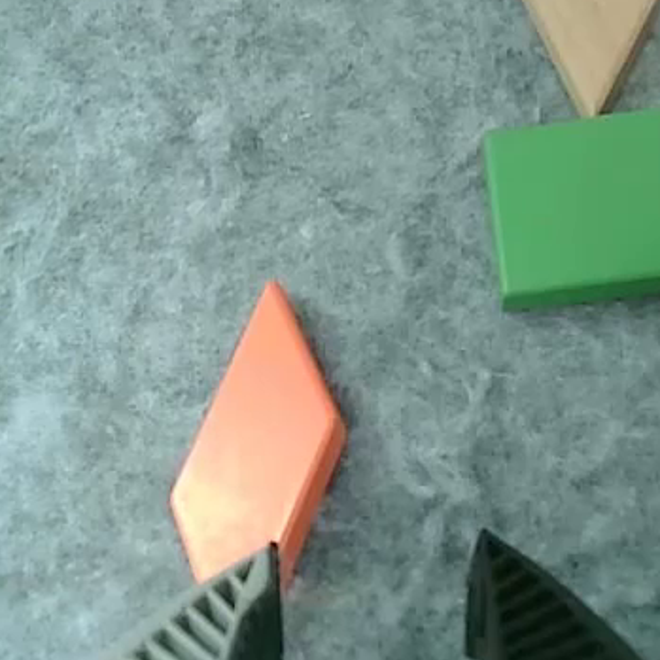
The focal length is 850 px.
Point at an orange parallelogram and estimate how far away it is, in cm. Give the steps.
Position in the image: (261, 447)
Opposite edges: (204, 420), (333, 472)
Apparent span = √((333 - 204)² + (472 - 420)²) = 139 px
Physical span ≈ 2.5 cm
Depth = focal length × physical span / apparent span = 850 × 2.5 / 139 = 15.3 cm
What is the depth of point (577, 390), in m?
0.146
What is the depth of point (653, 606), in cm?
13.5
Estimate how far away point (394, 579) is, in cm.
14.3
